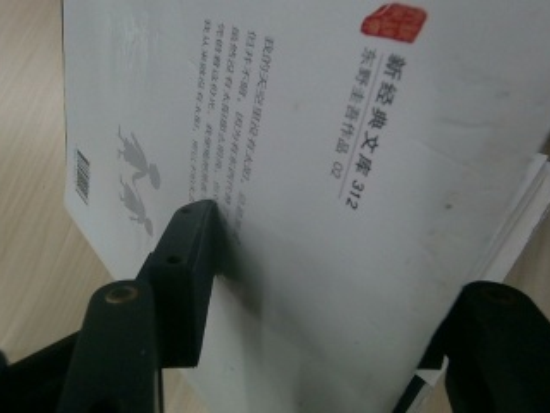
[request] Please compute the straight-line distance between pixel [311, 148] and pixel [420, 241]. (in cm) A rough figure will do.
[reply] 3
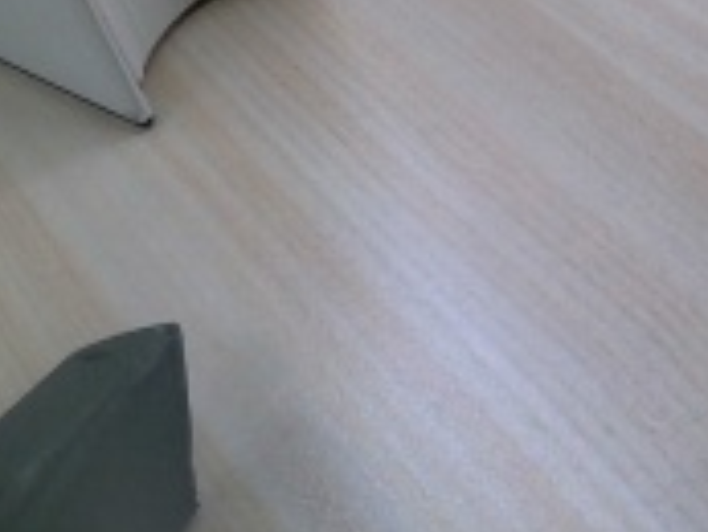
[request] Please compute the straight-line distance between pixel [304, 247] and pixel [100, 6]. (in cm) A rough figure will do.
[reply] 4
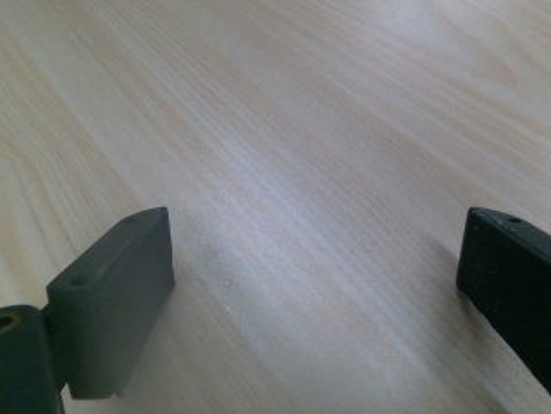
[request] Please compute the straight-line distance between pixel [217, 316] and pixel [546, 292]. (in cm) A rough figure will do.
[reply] 7
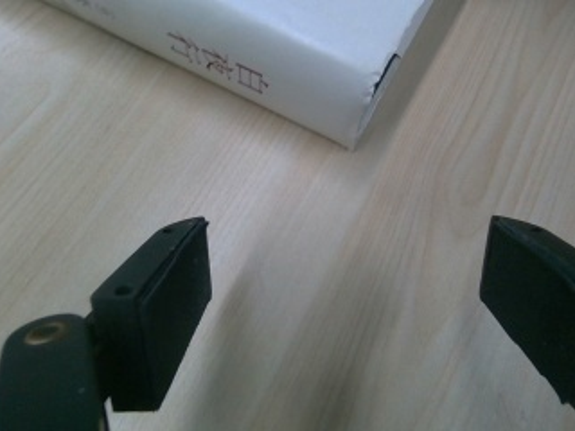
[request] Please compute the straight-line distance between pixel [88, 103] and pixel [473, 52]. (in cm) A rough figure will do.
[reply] 16
